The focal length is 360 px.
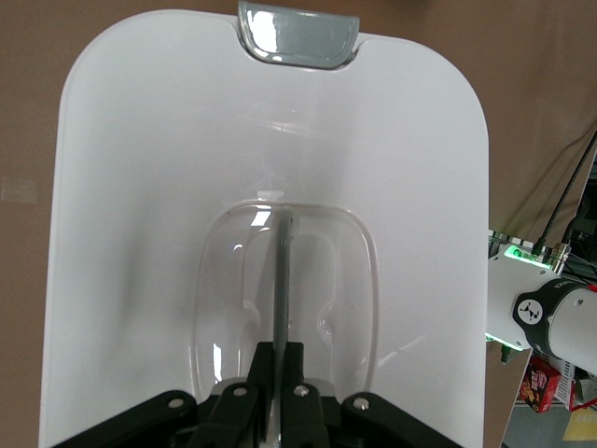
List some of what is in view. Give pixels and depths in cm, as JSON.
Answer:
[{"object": "lid", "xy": [270, 140], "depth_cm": 19.0}]

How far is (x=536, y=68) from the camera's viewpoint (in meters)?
0.613

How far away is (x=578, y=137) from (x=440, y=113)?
2.218 ft

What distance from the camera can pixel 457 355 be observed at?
0.670 ft

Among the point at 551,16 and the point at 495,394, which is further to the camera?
the point at 495,394

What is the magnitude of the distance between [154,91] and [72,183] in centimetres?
5.8

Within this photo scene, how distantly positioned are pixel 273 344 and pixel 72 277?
0.331 feet

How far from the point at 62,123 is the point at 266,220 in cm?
10.6

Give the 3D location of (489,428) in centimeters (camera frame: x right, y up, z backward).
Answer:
(37.8, -40.4, -72.1)

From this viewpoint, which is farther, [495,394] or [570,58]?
[495,394]

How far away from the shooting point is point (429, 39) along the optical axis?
1.721 feet

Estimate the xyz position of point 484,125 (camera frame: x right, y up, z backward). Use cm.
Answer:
(10.0, 5.6, -19.7)

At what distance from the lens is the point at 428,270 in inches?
8.02

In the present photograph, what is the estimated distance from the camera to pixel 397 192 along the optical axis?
0.659ft

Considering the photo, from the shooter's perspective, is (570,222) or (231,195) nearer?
(231,195)

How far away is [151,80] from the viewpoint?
0.569 feet

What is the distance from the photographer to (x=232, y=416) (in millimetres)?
100

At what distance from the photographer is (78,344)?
0.561ft
